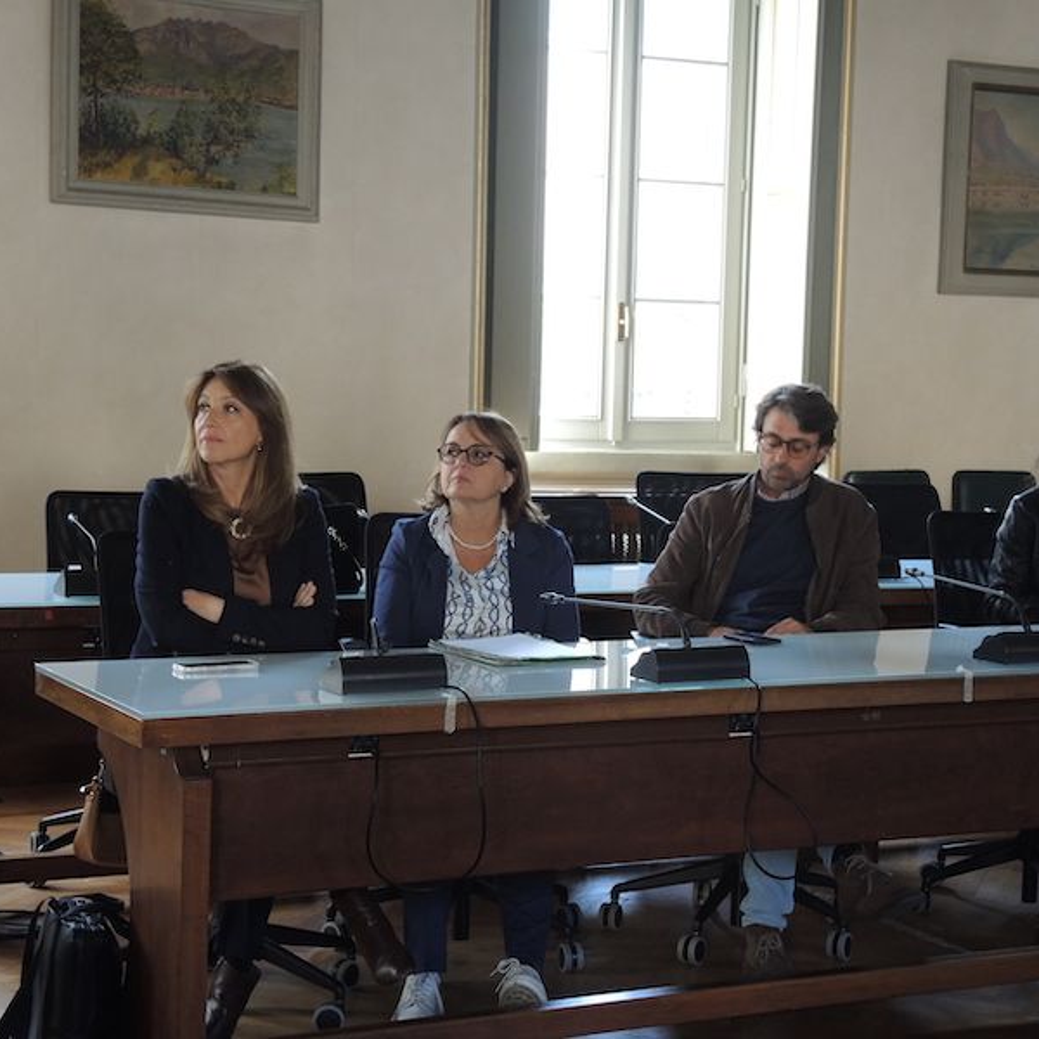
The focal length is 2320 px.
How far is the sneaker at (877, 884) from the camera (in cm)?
569.0
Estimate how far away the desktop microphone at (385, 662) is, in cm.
427.7
